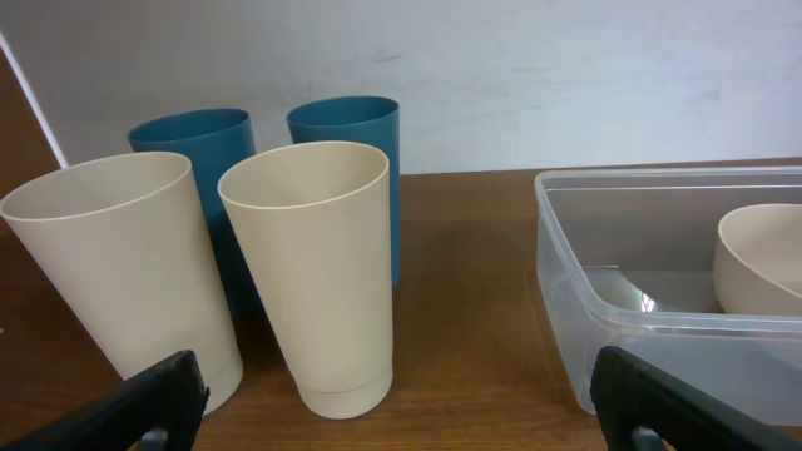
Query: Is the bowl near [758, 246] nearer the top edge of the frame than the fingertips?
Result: yes
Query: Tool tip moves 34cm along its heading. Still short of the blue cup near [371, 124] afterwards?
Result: no
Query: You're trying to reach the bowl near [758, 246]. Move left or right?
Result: right
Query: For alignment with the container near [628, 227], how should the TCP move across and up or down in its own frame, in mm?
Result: right 206mm, down 90mm
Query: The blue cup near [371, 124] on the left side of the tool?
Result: yes
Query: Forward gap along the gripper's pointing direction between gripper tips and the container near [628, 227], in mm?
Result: 260mm
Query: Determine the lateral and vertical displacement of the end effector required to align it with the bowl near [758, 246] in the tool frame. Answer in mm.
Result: right 303mm, down 93mm
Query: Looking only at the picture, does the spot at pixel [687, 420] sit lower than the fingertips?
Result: yes
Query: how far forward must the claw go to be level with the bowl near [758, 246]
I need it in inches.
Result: 9.0in
